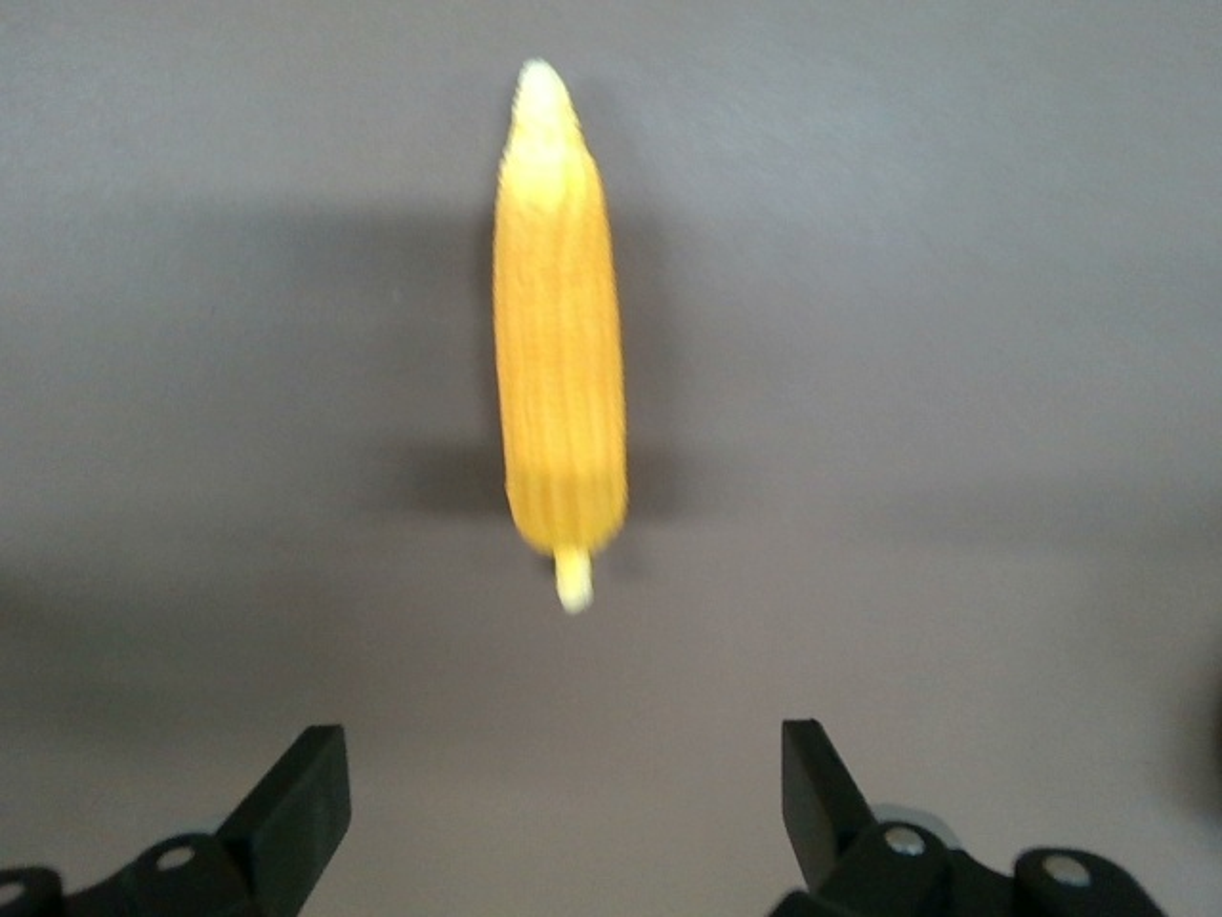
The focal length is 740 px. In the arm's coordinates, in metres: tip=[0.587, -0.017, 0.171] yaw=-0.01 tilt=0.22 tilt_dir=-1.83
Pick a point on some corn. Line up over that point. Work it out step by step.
Corn: pixel (554, 276)
Going straight down, the gripper lands at: (603, 499)
Error right in the picture ≈ -0.016 m
Error up in the picture ≈ 0.087 m
Picture right, in the arm's axes = (cos(yaw), sin(yaw)) = (cos(-0.01), sin(-0.01)) = (1.000, -0.010)
Picture up, in the arm's axes = (-sin(yaw), cos(yaw)) = (0.010, 1.000)
Move = error right × picture right + error up × picture up = -0.016 × (1.000, -0.010) + 0.087 × (0.010, 1.000) = (-0.015, 0.087) m
Goal = tip + move = (0.587, -0.017) + (-0.015, 0.087) = (0.572, 0.070) m
Distance to move = √((-0.015)² + 0.087²) = 0.088 m
Already lined up (within 0.02 m)? 0.088 ≥ 0.02, so no
